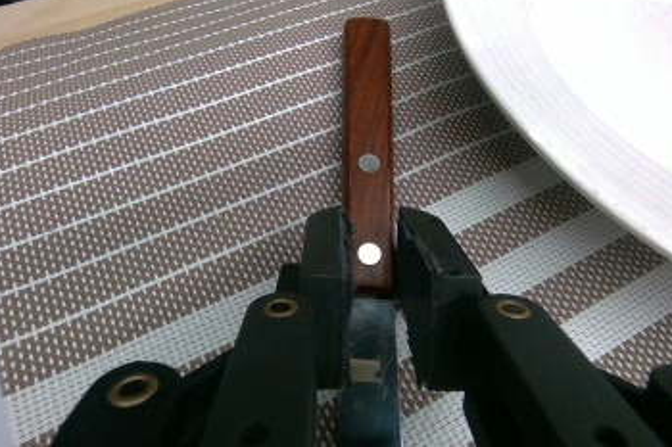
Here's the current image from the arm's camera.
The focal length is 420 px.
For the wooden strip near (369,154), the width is 11 mm.
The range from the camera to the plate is 146 mm.
